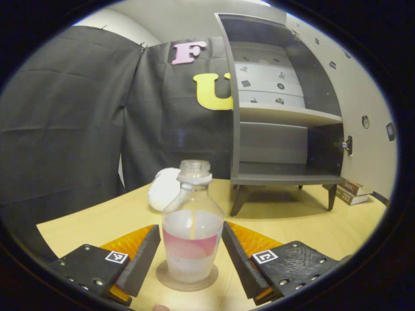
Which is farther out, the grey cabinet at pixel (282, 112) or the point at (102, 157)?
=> point at (102, 157)
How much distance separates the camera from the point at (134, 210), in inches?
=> 15.1
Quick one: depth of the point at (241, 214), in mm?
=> 399
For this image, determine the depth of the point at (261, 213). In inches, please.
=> 15.7
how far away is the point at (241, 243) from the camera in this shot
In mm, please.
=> 98
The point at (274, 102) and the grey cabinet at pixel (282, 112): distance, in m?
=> 0.322
